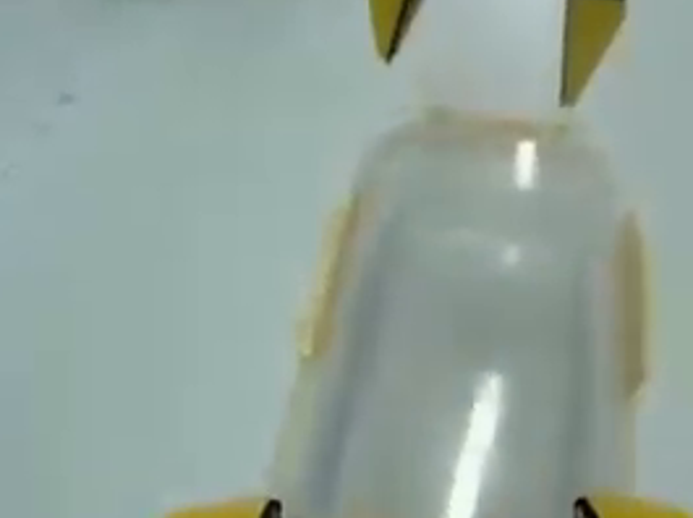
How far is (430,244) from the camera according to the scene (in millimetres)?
285

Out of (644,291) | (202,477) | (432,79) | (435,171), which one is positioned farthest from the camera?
(432,79)

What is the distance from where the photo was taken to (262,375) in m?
0.26

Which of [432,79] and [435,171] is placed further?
[432,79]

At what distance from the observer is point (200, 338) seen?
27.0 cm

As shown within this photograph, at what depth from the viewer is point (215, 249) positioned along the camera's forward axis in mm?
301

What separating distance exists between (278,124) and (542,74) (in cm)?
18.5

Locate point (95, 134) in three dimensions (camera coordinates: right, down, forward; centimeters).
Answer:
(-19.0, -8.9, 37.9)

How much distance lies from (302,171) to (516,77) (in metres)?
0.16

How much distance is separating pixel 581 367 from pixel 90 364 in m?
0.25

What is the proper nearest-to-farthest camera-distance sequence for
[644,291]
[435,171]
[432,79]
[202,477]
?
[202,477] → [644,291] → [435,171] → [432,79]

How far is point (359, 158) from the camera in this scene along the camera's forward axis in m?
0.33

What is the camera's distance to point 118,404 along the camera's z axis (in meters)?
0.26

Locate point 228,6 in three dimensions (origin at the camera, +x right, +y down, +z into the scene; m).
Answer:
(-0.113, -0.227, 0.463)

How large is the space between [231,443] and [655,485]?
0.614ft

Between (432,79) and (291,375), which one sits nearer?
(291,375)

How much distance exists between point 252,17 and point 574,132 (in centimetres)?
28.8

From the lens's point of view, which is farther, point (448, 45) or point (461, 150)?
point (448, 45)

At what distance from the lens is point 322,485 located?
0.22m

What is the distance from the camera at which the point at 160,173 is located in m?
0.34

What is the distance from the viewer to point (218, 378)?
257mm

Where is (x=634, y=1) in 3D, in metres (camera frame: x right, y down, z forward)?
(0.251, -0.232, 0.410)

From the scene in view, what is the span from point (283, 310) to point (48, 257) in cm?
16.5
